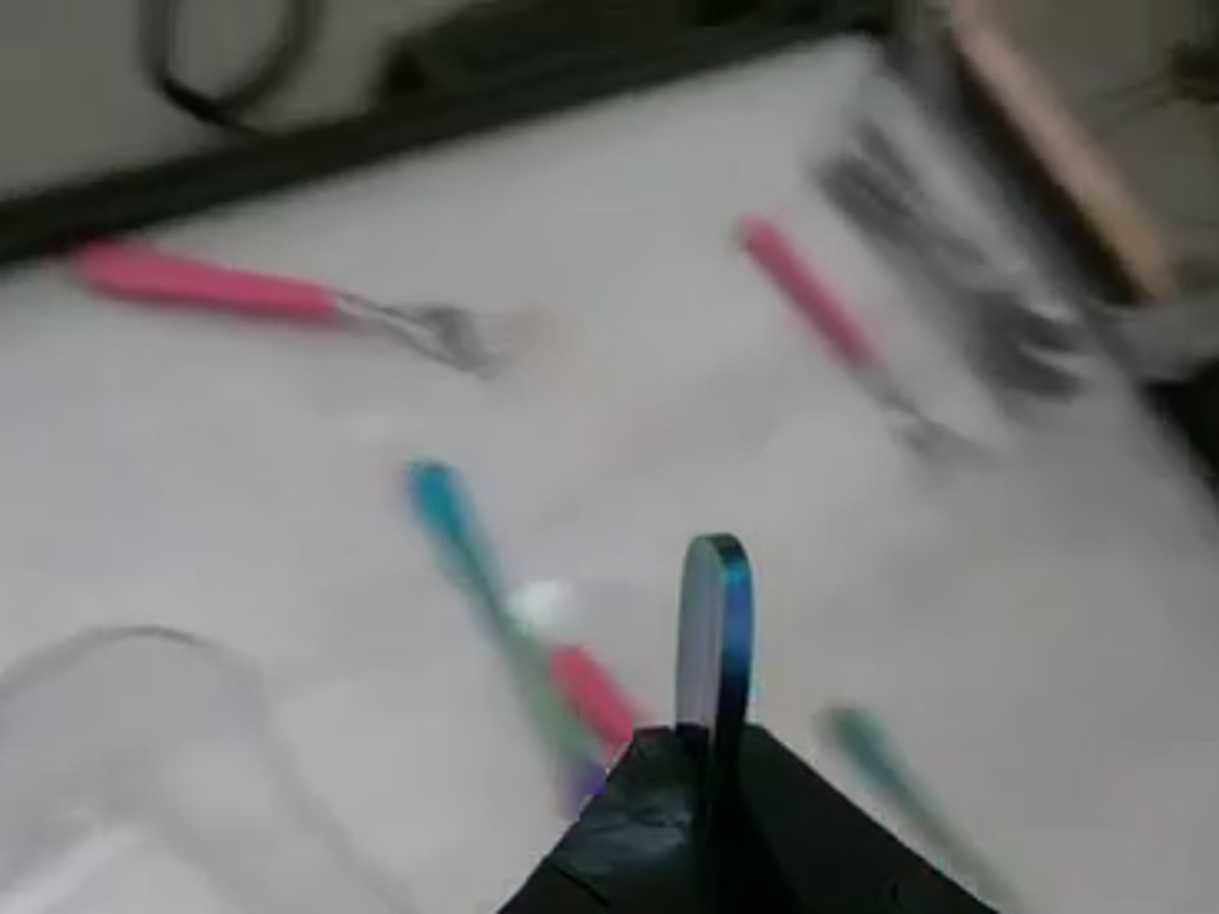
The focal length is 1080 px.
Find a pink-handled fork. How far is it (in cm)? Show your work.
Location: (127, 269)
Opposite edges: (78, 257), (489, 345)
Apparent span = √((489 - 78)² + (345 - 257)²) = 420 px
Actual span ≈ 16.6 cm
Distance from the camera = focal length · actual span / apparent span = 1080 · 16.6 / 420 = 42.7 cm
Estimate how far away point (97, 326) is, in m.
0.39
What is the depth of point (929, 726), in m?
0.52
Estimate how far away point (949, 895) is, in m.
0.07
